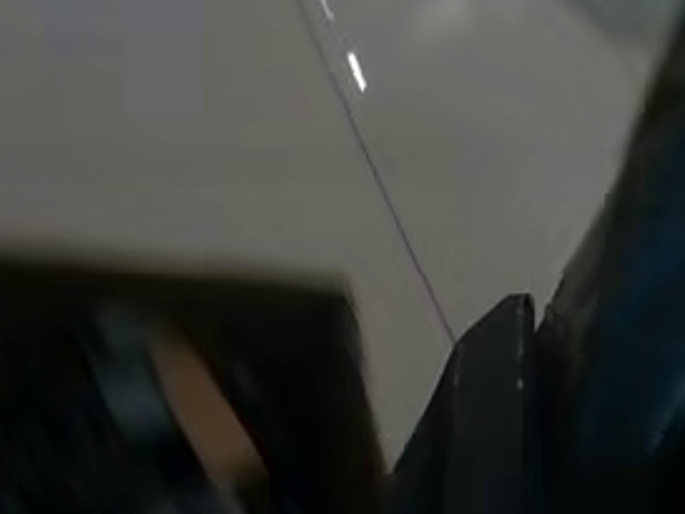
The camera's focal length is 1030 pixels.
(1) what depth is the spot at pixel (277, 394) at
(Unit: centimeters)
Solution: 79.5 cm
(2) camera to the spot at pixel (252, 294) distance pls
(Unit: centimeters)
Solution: 77.9 cm
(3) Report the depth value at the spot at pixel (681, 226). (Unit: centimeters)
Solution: 6.0 cm
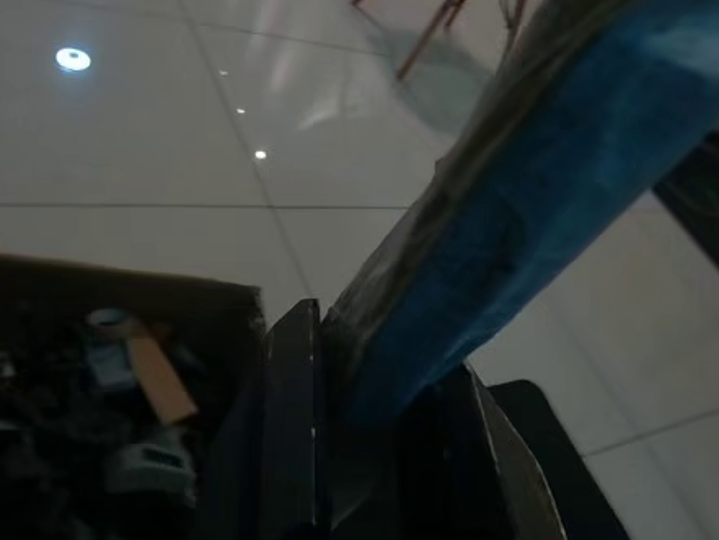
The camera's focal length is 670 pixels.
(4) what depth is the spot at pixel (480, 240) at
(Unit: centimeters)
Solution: 6.1 cm
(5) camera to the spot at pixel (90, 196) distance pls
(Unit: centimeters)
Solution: 85.3 cm
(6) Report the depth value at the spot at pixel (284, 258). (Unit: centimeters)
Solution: 94.9 cm
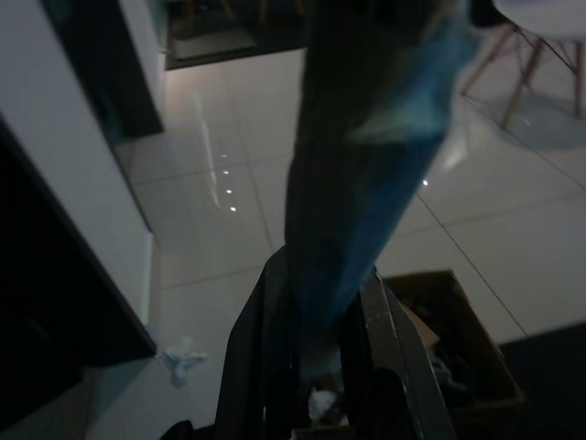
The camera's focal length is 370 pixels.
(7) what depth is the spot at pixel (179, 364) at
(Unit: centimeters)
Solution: 86.4 cm
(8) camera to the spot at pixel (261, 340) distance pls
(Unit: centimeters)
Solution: 6.9 cm
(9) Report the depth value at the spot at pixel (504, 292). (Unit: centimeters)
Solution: 92.0 cm
